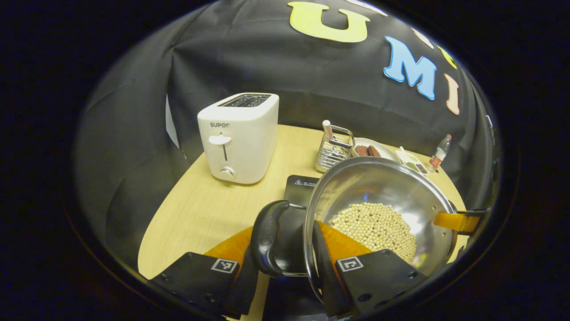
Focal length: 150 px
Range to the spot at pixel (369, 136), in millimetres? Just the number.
575

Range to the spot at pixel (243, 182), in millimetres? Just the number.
296

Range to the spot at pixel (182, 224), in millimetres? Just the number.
198

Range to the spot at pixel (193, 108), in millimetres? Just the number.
494

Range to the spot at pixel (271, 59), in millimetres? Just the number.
381

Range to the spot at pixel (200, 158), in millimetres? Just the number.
359

